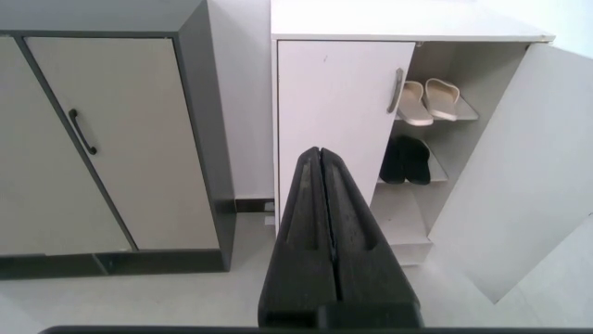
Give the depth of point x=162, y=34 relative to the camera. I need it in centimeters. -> Maybe 58.9 cm.
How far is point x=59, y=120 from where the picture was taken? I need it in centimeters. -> Roughly 70.2 cm.
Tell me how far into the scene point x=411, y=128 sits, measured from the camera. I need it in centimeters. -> 114.1 cm from the camera.
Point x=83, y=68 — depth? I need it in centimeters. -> About 62.5 cm from the camera.
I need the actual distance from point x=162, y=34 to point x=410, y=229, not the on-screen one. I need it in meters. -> I'd say 1.029 m.
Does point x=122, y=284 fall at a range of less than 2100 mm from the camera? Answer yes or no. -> Yes.
